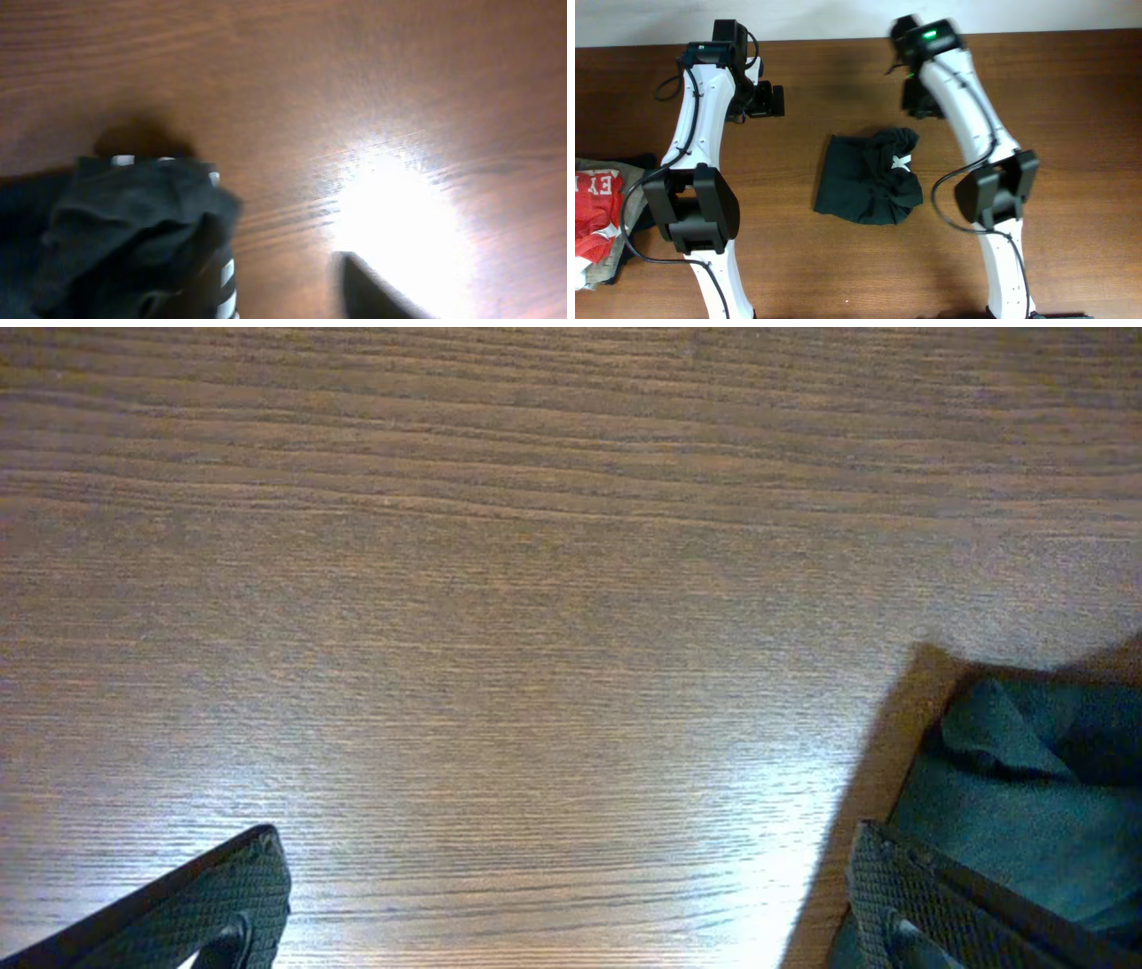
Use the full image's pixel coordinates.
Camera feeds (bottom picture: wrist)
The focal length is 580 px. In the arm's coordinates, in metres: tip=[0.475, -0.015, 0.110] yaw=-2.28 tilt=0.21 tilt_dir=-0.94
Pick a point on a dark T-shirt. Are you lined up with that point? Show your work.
Dark T-shirt: pixel (1034, 792)
Going straight down, the gripper lands at: (552, 662)
Gap right in the image ≈ 0.187 m
Gap up in the image ≈ -0.050 m
Image right, in the arm's axes = (cos(yaw), sin(yaw)) = (cos(-2.28), sin(-2.28)) = (-0.651, -0.759)
Image up, in the arm's axes = (-sin(yaw), cos(yaw)) = (0.759, -0.651)
Move = gap right * image right + gap up * image up = 0.187 * (-0.651, -0.759) + (-0.050) * (0.759, -0.651) = (-0.160, -0.109) m
New position = tip + move = (0.475, -0.015) + (-0.160, -0.109) = (0.315, -0.124) m
Length of the move = sqrt((-0.160)^2 + (-0.109)^2) = 0.194 m
Lined up (within 0.02 m)? 0.194 >= 0.02, so no
